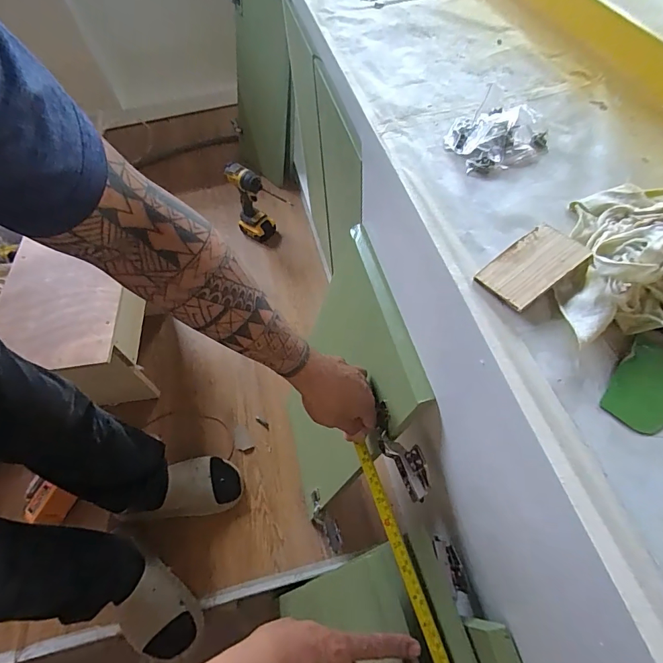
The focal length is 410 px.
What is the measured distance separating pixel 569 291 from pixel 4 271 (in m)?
1.516

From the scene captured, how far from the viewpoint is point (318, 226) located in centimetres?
133.1

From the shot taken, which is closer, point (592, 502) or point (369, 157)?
point (592, 502)

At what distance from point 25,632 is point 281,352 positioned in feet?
3.046

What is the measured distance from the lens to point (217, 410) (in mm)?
1089

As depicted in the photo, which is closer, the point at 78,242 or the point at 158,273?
the point at 78,242

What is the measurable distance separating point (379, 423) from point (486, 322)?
286 mm

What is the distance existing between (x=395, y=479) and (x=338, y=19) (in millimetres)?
889

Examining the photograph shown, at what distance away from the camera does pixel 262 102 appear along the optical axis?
153.9 cm

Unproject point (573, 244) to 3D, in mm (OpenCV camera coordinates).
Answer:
(186, -67, 316)

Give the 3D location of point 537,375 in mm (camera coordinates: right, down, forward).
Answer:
(141, 30, 283)

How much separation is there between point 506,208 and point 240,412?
0.883m

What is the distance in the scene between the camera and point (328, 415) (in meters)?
0.483

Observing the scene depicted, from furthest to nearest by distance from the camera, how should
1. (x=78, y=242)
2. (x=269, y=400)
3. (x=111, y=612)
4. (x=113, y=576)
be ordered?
(x=269, y=400) → (x=111, y=612) → (x=113, y=576) → (x=78, y=242)

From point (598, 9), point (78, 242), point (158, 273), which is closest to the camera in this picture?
point (78, 242)

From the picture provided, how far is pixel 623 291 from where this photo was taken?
279 millimetres

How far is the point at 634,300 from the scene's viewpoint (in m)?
0.287

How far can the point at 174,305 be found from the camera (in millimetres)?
374

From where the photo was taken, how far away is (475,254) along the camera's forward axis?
341mm

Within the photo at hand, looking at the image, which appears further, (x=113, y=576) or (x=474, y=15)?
(x=113, y=576)

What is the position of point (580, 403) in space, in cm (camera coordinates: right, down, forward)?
(16.2, 4.7, 27.0)

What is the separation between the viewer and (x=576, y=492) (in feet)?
0.806

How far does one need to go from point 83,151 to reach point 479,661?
57.3 centimetres
